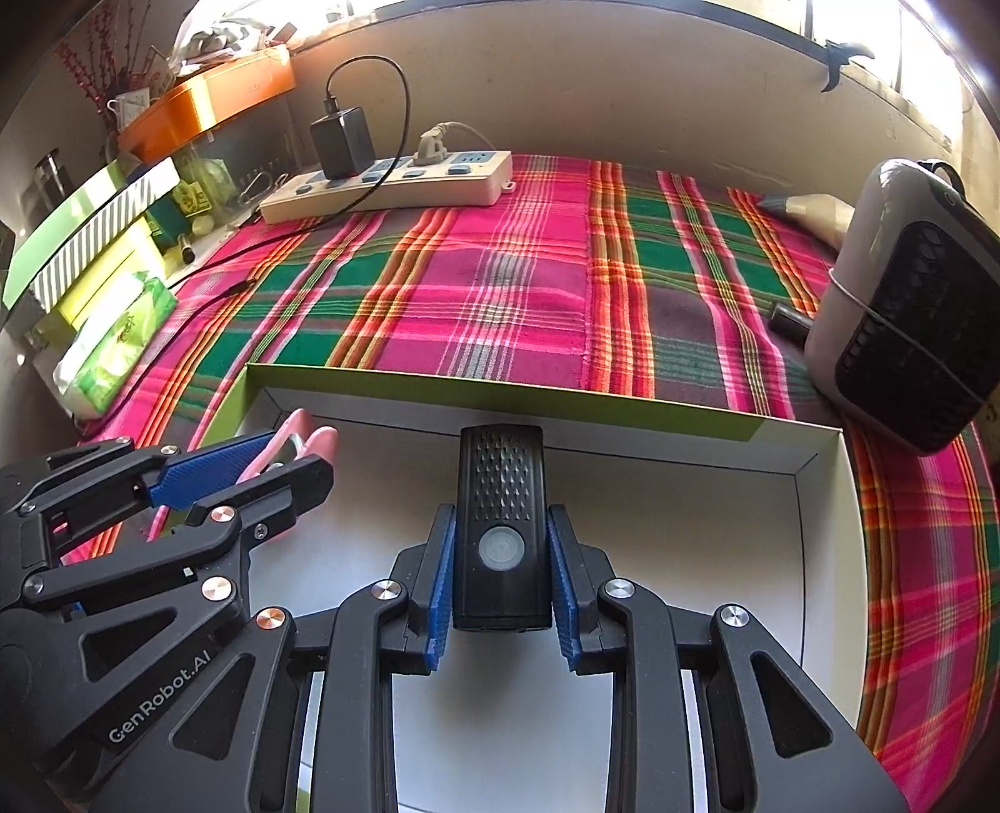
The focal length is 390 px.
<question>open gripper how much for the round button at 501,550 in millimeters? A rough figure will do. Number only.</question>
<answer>13</answer>
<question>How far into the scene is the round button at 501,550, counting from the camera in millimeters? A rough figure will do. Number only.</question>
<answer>101</answer>
